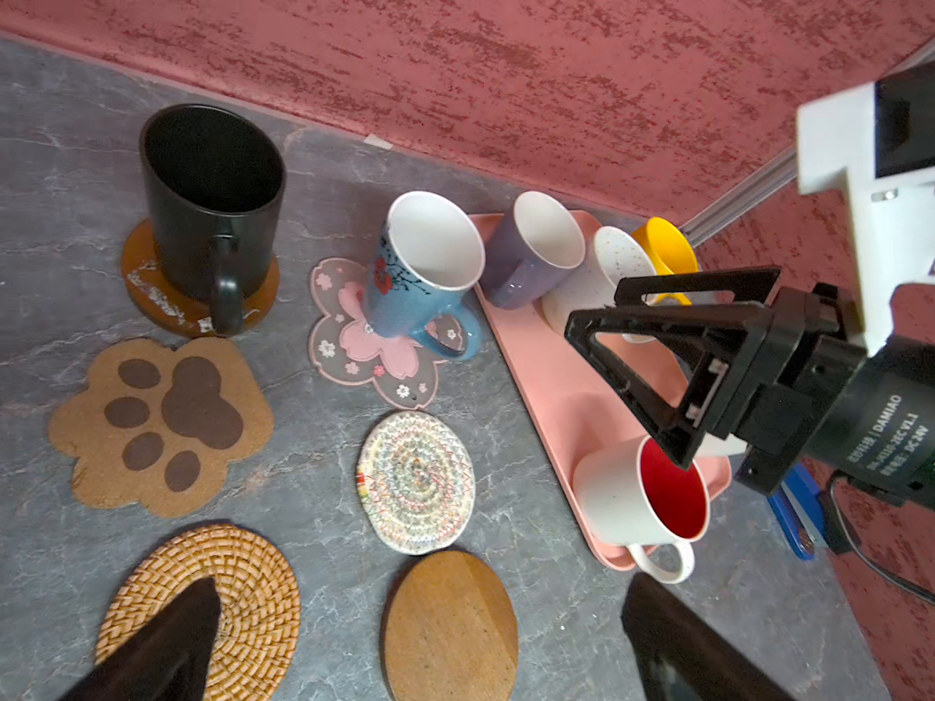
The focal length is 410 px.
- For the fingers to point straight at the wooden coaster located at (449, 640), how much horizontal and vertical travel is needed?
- Right by 22 mm, down by 210 mm
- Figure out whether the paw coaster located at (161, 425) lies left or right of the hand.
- Left
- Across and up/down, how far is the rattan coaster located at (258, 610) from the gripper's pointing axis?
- Left by 100 mm, down by 158 mm
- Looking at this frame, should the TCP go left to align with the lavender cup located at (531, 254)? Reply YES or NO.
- NO
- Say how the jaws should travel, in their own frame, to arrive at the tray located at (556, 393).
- Right by 150 mm, down by 139 mm, forward by 322 mm
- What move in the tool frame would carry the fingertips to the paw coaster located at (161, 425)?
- Left by 170 mm, down by 70 mm, forward by 169 mm
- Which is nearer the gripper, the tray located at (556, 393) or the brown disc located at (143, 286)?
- The brown disc
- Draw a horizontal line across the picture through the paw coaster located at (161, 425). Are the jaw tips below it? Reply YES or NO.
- YES
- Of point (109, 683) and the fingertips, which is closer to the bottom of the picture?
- Point (109, 683)
